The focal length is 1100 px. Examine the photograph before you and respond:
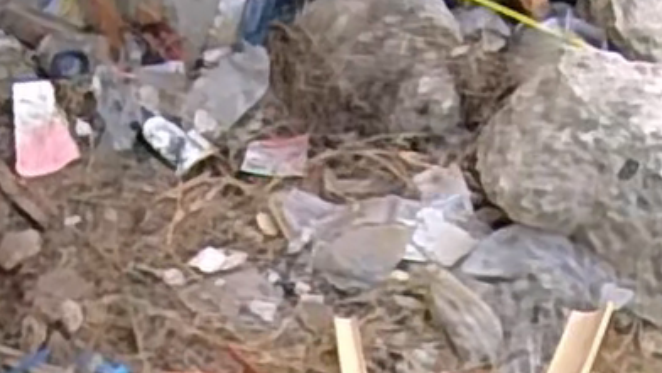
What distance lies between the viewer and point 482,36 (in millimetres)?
1379

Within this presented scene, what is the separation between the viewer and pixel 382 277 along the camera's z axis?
45.56 inches

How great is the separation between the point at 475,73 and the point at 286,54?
229mm

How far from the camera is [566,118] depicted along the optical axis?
1.139 metres

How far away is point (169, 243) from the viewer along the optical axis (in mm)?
1163

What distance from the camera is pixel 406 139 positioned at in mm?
1239

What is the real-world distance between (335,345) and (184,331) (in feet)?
0.485

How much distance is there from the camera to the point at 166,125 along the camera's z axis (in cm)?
131.2

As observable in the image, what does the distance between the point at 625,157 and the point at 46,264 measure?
59.1cm

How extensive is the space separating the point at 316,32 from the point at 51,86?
0.324m

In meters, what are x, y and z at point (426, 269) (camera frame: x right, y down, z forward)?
(0.100, 0.086, 1.143)

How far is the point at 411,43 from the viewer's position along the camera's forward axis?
1266 millimetres

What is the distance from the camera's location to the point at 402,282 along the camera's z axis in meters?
1.151

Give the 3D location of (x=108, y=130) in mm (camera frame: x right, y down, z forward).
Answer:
(-259, -65, 1290)

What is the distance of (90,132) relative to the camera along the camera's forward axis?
1.281 metres

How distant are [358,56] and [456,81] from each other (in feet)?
0.386

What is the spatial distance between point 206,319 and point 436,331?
23.0cm

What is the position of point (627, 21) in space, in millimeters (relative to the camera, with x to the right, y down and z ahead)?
(367, -205, 1347)
